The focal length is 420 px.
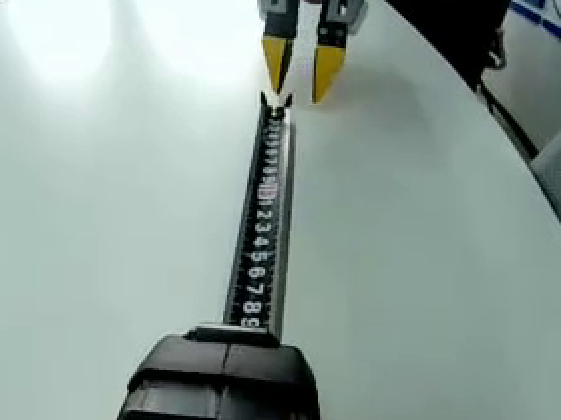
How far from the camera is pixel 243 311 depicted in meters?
0.183

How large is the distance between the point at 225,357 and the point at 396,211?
19.2 centimetres

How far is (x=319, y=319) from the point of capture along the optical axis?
0.188 m

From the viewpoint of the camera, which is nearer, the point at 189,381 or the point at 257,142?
the point at 189,381

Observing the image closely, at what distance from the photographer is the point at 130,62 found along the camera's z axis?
42.1 centimetres

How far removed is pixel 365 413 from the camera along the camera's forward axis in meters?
0.155

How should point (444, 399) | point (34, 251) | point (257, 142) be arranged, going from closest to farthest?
point (444, 399) < point (34, 251) < point (257, 142)

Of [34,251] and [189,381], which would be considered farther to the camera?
[34,251]

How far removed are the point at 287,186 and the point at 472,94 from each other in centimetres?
30.1

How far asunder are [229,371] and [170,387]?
0.012 metres

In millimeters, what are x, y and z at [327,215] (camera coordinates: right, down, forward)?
(27, 3, 243)

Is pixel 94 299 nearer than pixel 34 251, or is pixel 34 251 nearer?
pixel 94 299

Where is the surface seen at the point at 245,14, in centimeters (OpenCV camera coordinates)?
(-4.3, -29.4, 58.3)

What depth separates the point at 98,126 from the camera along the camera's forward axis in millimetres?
313

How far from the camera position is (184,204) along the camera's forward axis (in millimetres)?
242

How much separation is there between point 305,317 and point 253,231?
0.185ft

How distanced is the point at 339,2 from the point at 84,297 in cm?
29.4

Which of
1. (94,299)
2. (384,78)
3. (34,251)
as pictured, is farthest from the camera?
(384,78)

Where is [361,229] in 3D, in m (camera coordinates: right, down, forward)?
(0.045, 0.010, 0.237)

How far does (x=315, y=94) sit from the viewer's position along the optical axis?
0.342 m

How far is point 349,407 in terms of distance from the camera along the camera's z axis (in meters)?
0.156

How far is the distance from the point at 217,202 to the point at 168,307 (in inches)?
3.08

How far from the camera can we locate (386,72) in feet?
1.428
